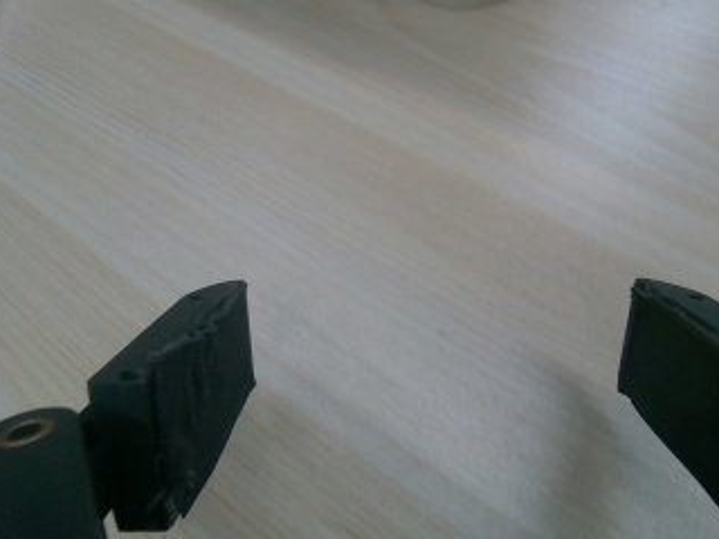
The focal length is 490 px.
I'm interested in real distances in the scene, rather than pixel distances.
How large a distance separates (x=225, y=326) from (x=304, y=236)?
62 mm

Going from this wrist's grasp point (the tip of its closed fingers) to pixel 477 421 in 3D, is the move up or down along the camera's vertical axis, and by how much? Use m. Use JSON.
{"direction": "down", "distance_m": 0.029}

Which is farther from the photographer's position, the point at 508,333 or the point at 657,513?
the point at 508,333

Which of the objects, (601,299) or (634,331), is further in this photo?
(601,299)

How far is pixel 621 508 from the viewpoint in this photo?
0.101 metres

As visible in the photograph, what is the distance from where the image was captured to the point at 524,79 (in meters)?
0.171

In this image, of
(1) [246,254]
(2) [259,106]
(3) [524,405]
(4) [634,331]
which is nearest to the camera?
(4) [634,331]

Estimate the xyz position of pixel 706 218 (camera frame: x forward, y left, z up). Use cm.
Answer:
(13.7, -10.3, 1.5)

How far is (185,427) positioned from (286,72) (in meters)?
0.143

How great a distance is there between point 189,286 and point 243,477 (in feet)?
0.171

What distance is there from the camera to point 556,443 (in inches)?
4.26

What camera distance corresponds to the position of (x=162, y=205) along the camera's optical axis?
5.85 inches

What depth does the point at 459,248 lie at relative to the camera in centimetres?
13.6

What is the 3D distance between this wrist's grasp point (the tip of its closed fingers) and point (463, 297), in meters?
0.020

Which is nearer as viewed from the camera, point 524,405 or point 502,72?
point 524,405

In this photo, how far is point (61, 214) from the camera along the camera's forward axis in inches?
5.85

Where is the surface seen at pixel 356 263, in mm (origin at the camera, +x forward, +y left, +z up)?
(135, 1, 2)

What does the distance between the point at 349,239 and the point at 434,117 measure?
56 millimetres

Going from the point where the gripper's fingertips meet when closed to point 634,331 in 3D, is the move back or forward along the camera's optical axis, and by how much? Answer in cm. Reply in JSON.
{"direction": "back", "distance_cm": 2.6}

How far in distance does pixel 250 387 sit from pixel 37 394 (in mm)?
52

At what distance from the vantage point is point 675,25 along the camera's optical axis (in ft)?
0.604

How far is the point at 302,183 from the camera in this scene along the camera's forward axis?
151 mm

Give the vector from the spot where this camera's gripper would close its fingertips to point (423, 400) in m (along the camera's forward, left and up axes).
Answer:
(0.003, 0.001, -0.025)

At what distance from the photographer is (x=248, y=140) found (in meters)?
0.161

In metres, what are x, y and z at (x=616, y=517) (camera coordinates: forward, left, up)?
(0.100, -0.055, -0.053)

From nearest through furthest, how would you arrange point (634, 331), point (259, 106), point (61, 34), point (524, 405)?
1. point (634, 331)
2. point (524, 405)
3. point (259, 106)
4. point (61, 34)

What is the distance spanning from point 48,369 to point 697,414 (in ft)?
0.452
